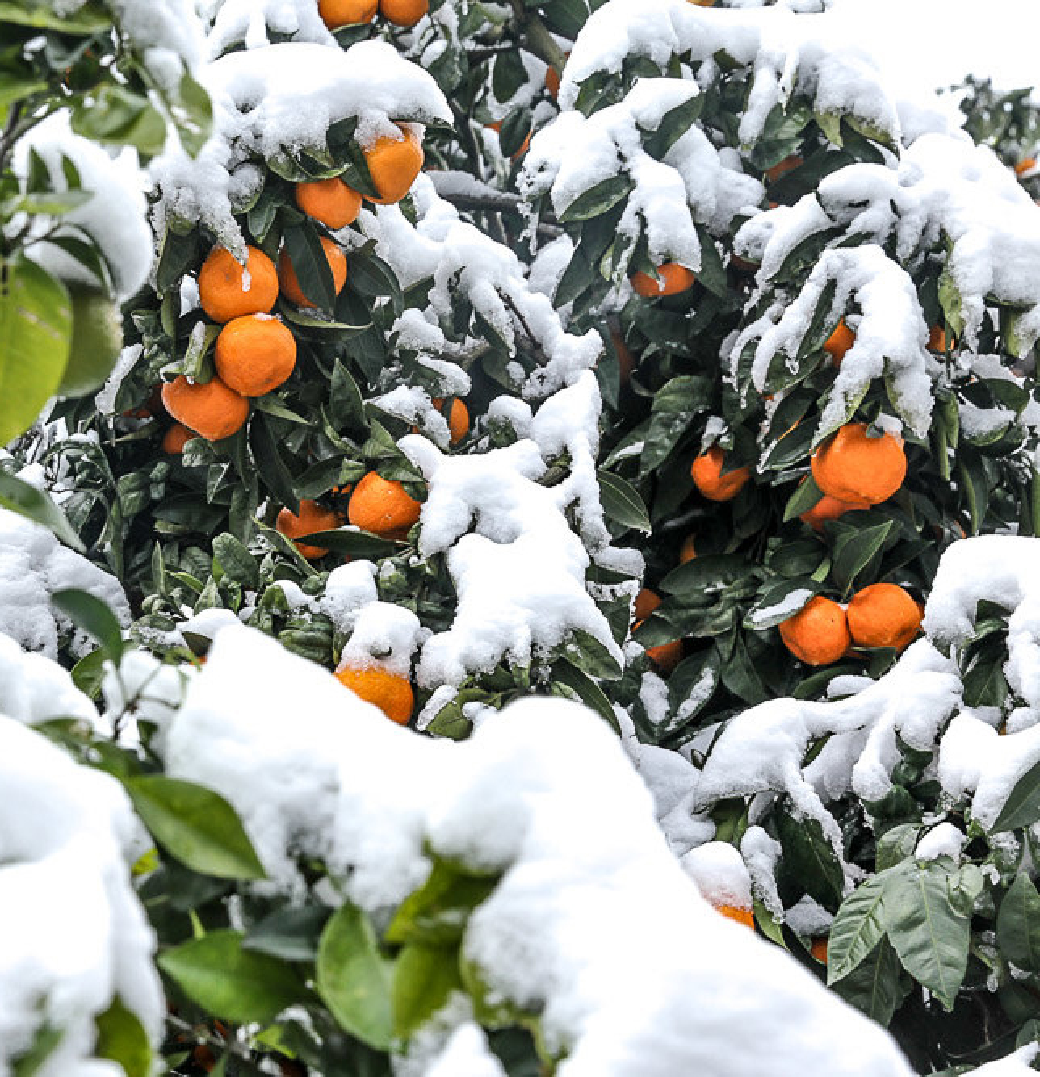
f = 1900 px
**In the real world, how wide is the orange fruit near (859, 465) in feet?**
0.2 feet

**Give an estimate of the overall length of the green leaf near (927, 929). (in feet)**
0.3 feet

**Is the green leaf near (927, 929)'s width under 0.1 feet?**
No

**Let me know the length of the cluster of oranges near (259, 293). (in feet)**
0.9 feet

